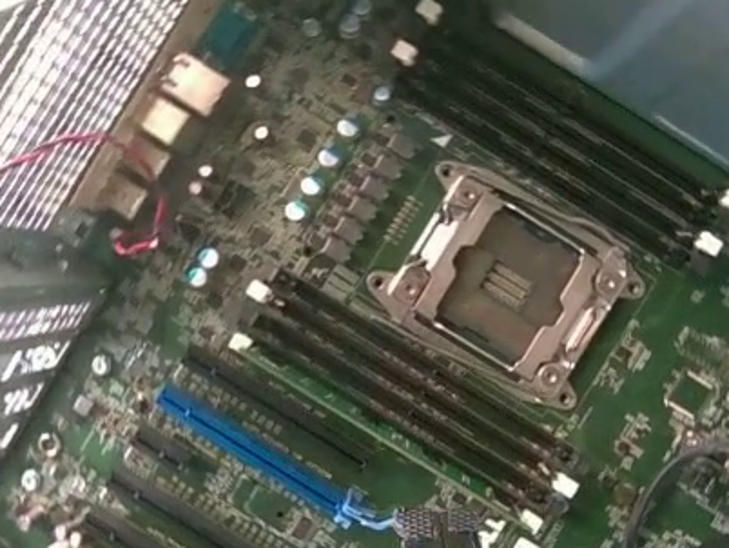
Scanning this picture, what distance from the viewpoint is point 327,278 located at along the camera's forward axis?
1.009 ft

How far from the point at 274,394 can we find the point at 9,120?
0.483 ft

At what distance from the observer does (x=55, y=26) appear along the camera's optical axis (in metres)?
0.21

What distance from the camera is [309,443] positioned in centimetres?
30.8

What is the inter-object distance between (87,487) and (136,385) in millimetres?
49

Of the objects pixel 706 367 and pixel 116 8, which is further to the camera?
pixel 706 367

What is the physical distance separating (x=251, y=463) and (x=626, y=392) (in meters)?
0.16

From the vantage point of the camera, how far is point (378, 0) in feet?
1.01

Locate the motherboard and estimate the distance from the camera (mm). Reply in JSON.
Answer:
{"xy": [369, 280], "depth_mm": 306}

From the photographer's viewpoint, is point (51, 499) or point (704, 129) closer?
point (704, 129)

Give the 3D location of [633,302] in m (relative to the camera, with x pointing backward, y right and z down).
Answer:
(-0.301, 0.116, 0.012)

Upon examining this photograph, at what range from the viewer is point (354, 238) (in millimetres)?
299

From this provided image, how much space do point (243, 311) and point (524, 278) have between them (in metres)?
0.12

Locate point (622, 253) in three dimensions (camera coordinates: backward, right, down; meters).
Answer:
(-0.297, 0.109, -0.009)

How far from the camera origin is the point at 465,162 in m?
0.30

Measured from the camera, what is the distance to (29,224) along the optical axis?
0.26 meters

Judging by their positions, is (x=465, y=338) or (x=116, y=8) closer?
(x=116, y=8)

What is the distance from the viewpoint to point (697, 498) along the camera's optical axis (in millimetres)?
298
